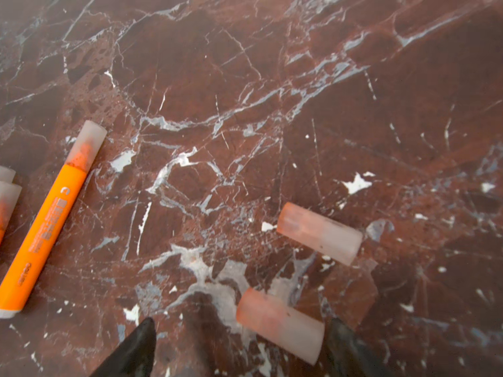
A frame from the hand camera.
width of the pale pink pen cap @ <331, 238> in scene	15 mm.
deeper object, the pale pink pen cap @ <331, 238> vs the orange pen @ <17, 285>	The orange pen.
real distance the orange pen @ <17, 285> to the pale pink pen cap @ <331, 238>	189 mm.
